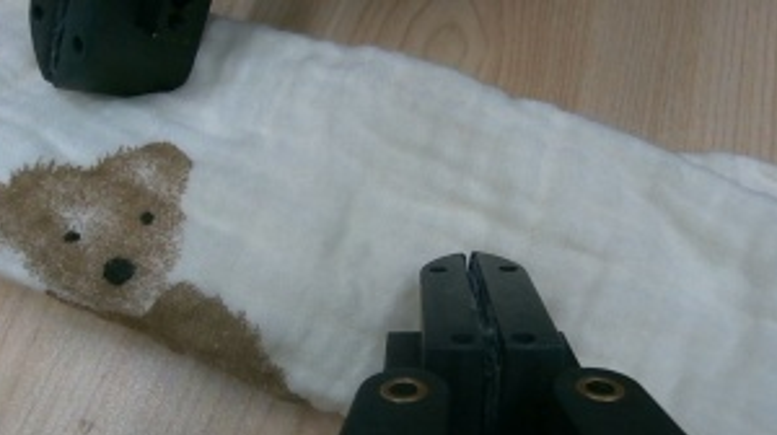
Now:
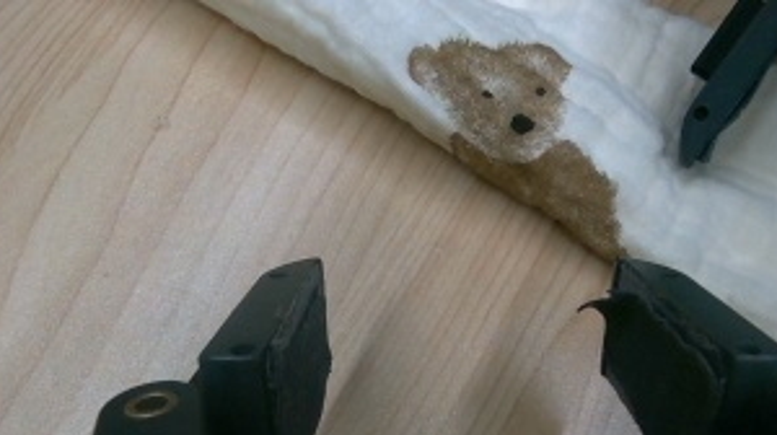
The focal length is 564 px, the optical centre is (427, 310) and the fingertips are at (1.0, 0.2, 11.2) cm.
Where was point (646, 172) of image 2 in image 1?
[307, 296]
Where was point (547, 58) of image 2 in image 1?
[157, 164]
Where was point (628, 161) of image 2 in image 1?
[278, 288]
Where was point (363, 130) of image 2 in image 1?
out of view
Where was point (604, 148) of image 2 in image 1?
[240, 279]
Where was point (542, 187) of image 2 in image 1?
[172, 340]
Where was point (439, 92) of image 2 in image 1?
[8, 245]
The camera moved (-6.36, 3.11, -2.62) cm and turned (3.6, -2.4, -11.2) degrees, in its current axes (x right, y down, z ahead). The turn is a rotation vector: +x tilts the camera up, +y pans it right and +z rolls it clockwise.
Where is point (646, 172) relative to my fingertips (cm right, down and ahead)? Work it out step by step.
In image 1: (307, 296)
Lens distortion: small
With the camera's turn undone = (307, 296) rotated by (-3.6, 2.4, 11.2) degrees = (333, 311)
Shift in x = 333 - 646 = -313 px
Pixels from centre = 333 - 427 = -94 px
Depth = (focal length * move right - pixels from centre * move ahead) / shift = (564 * (-6.36) - (-94) * (-2.62)) / (-313) = (-3587.04 - 246.28) / (-313) = -3833.32 / (-313) = 12.2 cm
Right of the camera = (x - centre x) * depth / focal length = (646 - 427) * 12.2 / 564 = 4.7 cm
Down from the camera = (y - centre y) * depth / focal length = (172 - 310) * 12.2 / 564 = -3.0 cm
From the fingertips = (right, down, depth) - fingertips = (4.7, -3.0, 12.2) - (1.0, 0.2, 11.2) = (3.7, -3.2, 1.0) cm
Is that point where the fingertips would close? no
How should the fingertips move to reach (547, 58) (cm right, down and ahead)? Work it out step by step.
In image 1: (157, 164)
Lens distortion: small
With the camera's turn undone = (157, 164) rotated by (-3.6, 2.4, 11.2) degrees = (218, 158)
Shift in x = 218 - 547 = -329 px
Pixels from centre = 218 - 427 = -209 px
Depth = (focal length * move right - pixels from centre * move ahead) / shift = (564 * (-6.36) - (-209) * (-2.62)) / (-329) = (-3587.04 - 547.58) / (-329) = -4134.62 / (-329) = 12.6 cm
Right of the camera = (x - centre x) * depth / focal length = (547 - 427) * 12.6 / 564 = 2.7 cm
Down from the camera = (y - centre y) * depth / focal length = (58 - 310) * 12.6 / 564 = -5.6 cm
From the fingertips = (right, down, depth) - fingertips = (2.7, -5.6, 12.6) - (1.0, 0.2, 11.2) = (1.7, -5.8, 1.4) cm
Is that point where the fingertips would close? no
